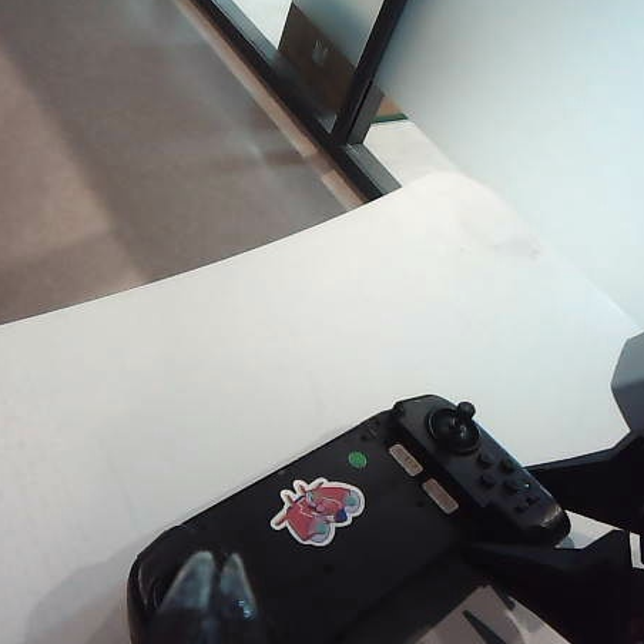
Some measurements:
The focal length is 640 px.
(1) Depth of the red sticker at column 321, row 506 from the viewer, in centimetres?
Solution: 32.0 cm
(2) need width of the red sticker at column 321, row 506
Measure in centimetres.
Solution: 3.6 cm
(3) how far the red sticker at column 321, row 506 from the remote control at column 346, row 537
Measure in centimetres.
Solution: 1.9 cm
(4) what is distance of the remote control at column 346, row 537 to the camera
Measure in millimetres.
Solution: 312 mm
